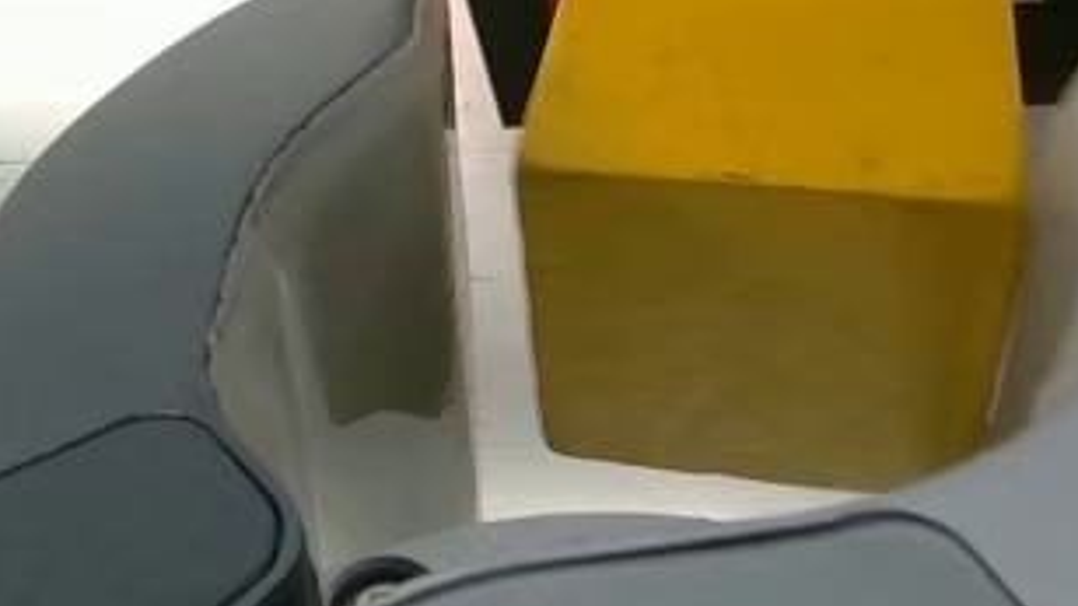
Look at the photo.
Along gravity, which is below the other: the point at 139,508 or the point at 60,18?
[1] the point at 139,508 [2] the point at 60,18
[2]
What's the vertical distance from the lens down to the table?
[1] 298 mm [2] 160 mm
[2]
